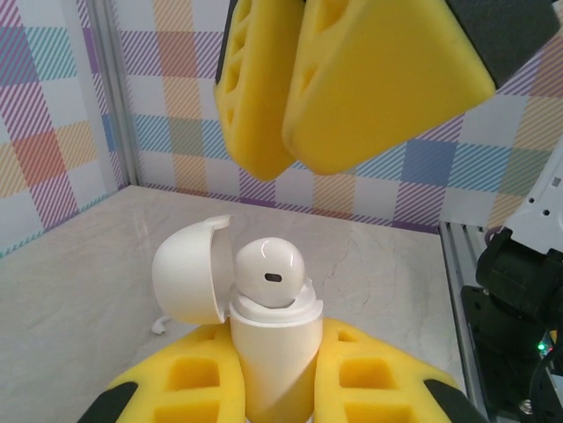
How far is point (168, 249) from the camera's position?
0.069 meters

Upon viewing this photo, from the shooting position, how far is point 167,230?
65.7 cm

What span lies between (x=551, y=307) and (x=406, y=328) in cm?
16.2

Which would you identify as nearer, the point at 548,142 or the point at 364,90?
the point at 364,90

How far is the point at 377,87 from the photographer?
0.062 meters

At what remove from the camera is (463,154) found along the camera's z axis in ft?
2.087

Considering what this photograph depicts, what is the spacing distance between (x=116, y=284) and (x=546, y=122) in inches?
29.28

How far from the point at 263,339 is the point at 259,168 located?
47mm

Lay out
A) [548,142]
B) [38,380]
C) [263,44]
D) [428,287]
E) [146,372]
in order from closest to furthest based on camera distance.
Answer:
[146,372], [263,44], [38,380], [428,287], [548,142]

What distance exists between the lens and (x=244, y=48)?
0.316 feet

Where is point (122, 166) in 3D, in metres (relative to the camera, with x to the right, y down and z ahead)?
(-0.385, -0.114, 0.861)

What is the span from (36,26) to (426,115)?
779mm

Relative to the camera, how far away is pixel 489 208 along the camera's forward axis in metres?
0.662

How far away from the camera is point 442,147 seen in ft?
2.105

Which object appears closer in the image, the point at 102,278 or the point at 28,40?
the point at 102,278

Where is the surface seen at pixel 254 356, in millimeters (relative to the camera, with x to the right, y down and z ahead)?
(-4, 28, 68)

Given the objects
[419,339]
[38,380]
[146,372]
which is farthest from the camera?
[419,339]

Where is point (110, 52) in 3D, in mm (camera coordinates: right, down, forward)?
(-359, -346, 739)

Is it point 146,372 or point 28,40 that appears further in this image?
point 28,40

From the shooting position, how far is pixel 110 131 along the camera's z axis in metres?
0.815

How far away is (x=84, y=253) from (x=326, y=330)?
2.015 feet

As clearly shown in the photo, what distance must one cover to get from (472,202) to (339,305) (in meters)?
0.376

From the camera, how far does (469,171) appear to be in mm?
645
